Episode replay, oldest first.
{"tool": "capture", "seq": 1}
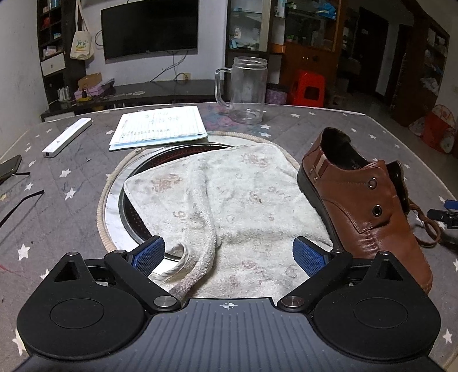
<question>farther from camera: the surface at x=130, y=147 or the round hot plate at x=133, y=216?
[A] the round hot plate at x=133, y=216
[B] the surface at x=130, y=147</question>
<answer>[B] the surface at x=130, y=147</answer>
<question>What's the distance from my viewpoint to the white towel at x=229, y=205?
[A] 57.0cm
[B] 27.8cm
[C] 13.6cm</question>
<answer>[B] 27.8cm</answer>
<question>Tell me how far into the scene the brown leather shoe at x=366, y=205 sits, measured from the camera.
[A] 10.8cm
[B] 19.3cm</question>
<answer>[B] 19.3cm</answer>
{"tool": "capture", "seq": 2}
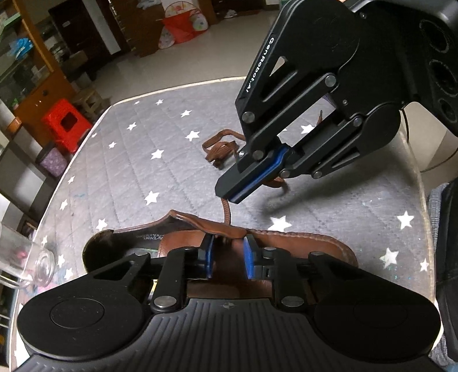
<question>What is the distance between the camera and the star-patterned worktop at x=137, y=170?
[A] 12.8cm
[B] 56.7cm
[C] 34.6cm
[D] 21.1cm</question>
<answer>[C] 34.6cm</answer>
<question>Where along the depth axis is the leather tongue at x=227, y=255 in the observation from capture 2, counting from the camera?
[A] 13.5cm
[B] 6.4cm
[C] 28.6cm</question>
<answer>[A] 13.5cm</answer>
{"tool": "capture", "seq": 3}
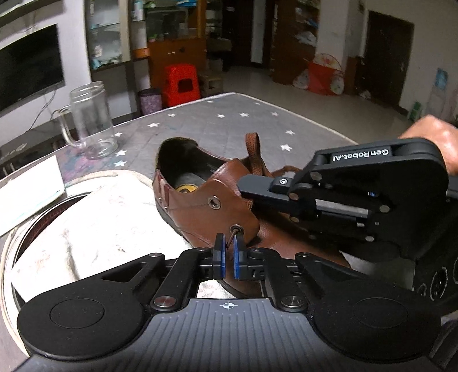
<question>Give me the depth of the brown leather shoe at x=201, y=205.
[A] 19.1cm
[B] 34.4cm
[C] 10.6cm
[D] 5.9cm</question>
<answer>[A] 19.1cm</answer>
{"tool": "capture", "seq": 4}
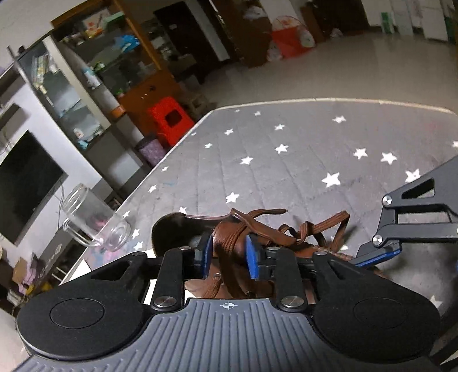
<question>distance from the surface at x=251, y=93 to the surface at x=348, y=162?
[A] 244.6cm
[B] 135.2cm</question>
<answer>[A] 244.6cm</answer>
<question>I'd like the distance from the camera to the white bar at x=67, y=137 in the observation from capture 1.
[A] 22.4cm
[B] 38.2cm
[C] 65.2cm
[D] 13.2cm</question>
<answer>[B] 38.2cm</answer>
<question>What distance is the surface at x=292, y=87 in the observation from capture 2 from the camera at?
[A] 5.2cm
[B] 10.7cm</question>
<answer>[B] 10.7cm</answer>
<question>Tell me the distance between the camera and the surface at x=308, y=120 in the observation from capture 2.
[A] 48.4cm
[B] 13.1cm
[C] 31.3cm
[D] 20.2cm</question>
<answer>[C] 31.3cm</answer>
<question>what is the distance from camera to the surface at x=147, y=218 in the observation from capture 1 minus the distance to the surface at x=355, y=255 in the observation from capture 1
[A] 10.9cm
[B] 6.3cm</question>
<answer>[B] 6.3cm</answer>
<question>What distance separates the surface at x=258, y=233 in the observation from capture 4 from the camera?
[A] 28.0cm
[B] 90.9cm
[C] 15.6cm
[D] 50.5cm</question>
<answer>[C] 15.6cm</answer>
